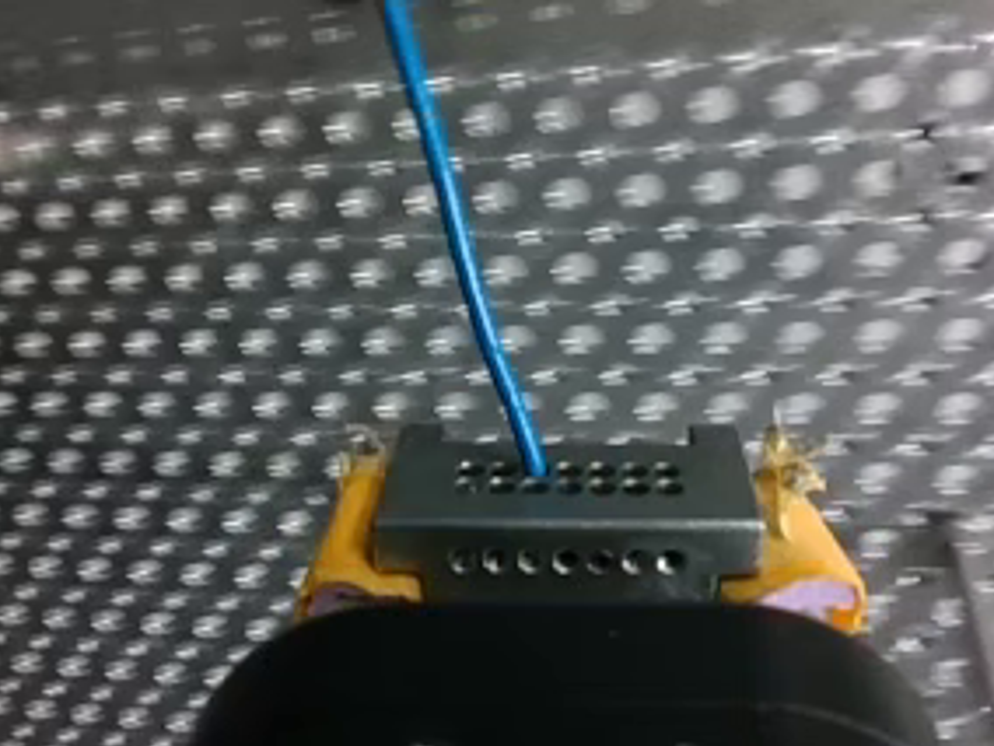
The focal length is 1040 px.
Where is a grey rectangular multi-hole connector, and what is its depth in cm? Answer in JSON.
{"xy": [635, 527], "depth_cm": 11.5}
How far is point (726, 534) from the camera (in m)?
0.116
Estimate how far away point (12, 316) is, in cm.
33.8
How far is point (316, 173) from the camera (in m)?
0.297
